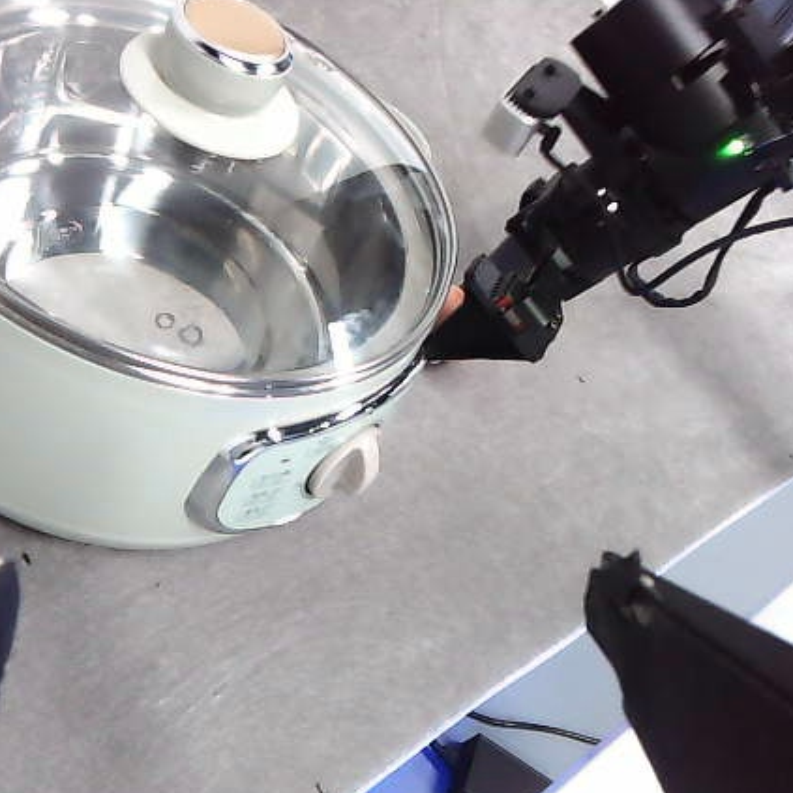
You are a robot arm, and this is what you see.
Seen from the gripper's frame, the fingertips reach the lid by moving 75 millimeters left, 26 millimeters up and 346 millimeters forward.
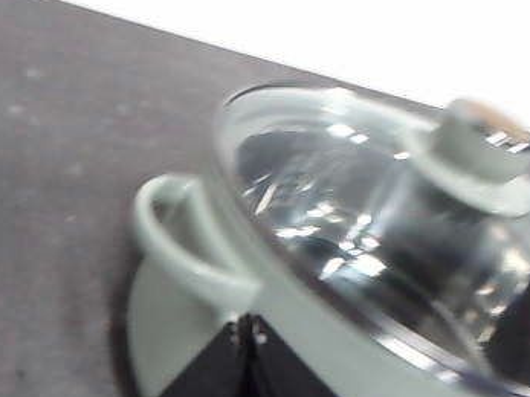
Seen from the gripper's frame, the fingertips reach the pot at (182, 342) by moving 28 millimeters left, 91 millimeters down and 144 millimeters forward.
